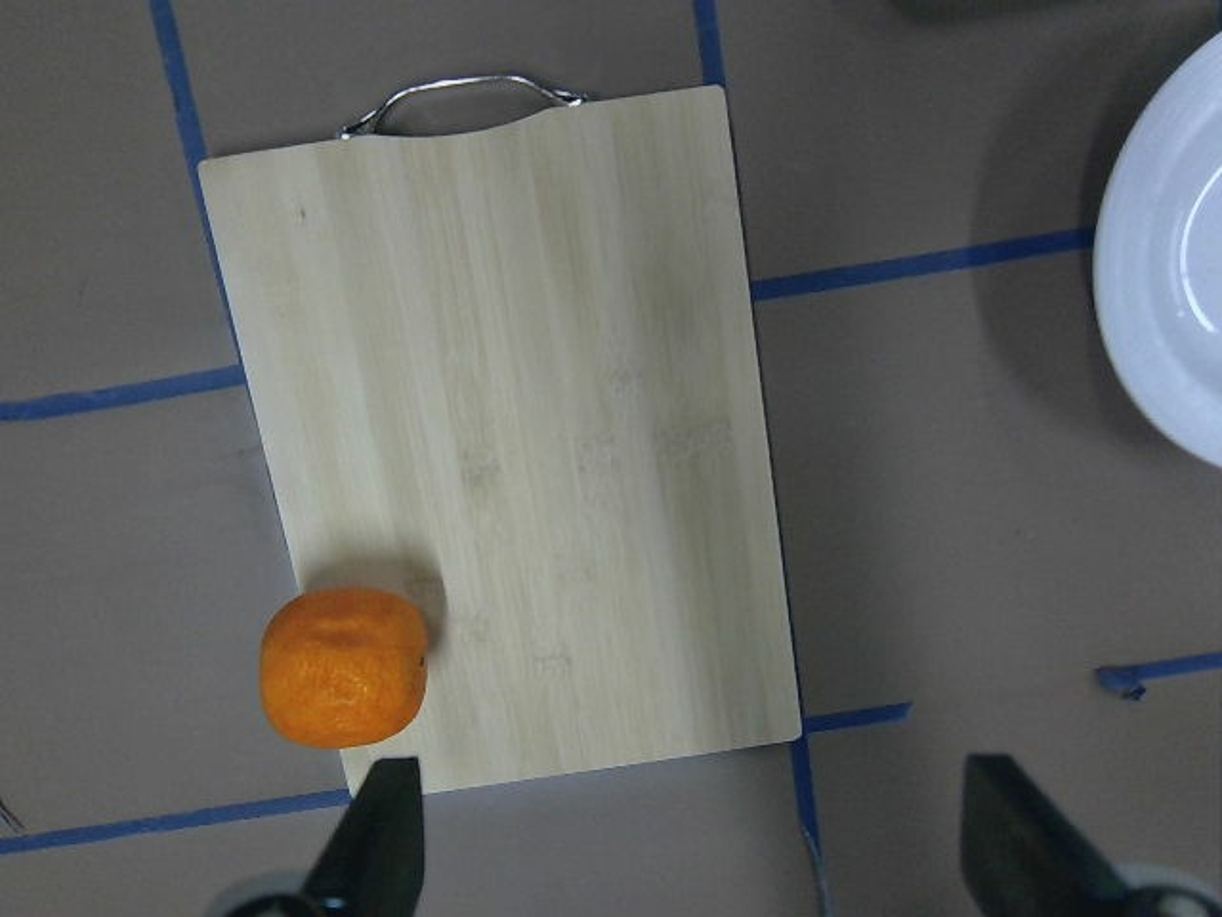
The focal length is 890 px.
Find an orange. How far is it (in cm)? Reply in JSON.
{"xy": [340, 660], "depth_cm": 38.7}
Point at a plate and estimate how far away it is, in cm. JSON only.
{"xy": [1159, 218], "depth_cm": 40.4}
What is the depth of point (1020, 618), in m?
0.47
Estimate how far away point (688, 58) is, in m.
0.40
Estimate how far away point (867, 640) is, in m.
0.47
